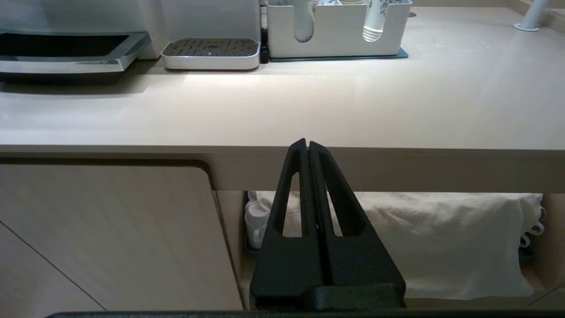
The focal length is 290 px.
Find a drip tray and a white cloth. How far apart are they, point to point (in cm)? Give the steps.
Drip tray: pixel (189, 53), depth ≈ 55.0 cm
White cloth: pixel (450, 233), depth ≈ 70.4 cm
Gap across the image ≈ 71.0 cm
Depth gap = 70.4 - 55.0 = 15.4 cm
Distance = √(gap across the image² + depth gap²) = √(71.0² + 15.4²) = 72.7 cm
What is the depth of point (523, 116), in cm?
44.5
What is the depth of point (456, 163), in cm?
40.8
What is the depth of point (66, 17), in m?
0.532
